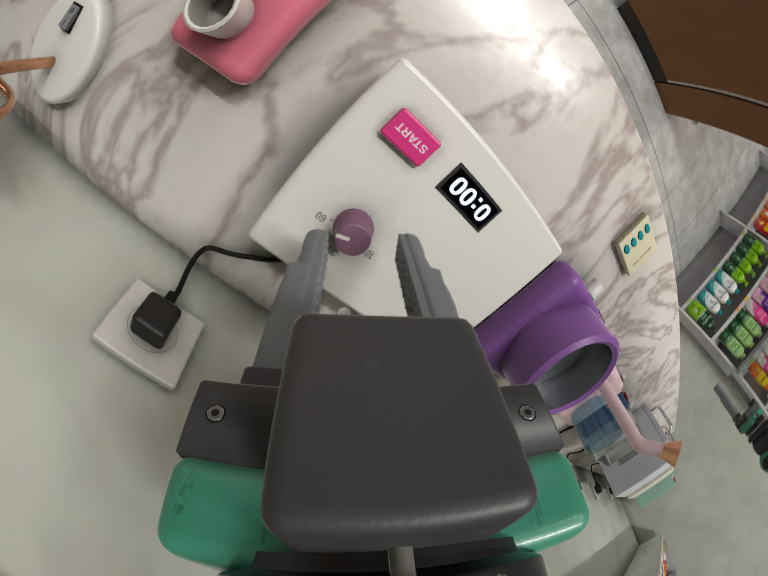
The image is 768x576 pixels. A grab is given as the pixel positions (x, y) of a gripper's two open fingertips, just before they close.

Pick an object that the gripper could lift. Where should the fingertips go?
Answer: [[320, 227], [387, 227]]

